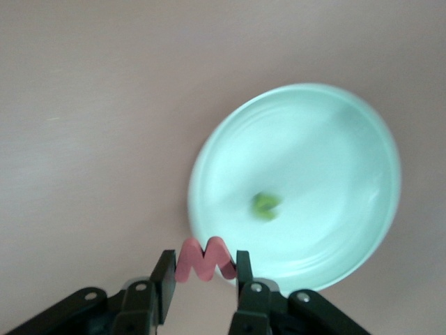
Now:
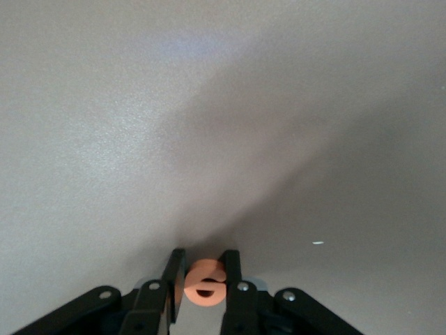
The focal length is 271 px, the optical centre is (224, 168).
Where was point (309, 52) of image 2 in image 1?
[49, 225]
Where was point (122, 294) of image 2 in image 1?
on the gripper
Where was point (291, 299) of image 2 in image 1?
on the gripper
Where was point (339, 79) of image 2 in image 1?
[68, 239]
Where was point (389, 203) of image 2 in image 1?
hidden
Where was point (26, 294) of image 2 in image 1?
out of view
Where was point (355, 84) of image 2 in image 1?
[78, 241]
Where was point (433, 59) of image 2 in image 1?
[120, 231]
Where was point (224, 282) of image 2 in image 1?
on the gripper
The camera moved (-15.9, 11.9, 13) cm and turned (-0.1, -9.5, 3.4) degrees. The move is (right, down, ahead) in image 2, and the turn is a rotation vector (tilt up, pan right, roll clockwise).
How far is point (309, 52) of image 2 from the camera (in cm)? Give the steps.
Match in image 1: (49, 225)
Lens distortion: small
Corrected for the turn = (49, 225) rotated by (0.1, 9.5, -3.4) degrees = (110, 228)
Parallax in x = 110 - 309 = -199 px
Pixels from centre = 110 - 224 = -114 px
Depth = (focal length · move right - pixels from centre · move ahead) / parallax = (271 · (-15.9) - (-114) · 13) / (-199) = (-4308.9 - (-1482)) / (-199) = -2826.9 / (-199) = 14.2 cm
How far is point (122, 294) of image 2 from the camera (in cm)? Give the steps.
Match in image 1: it moves with the camera, so can't triangulate
Depth ≈ 16.4 cm
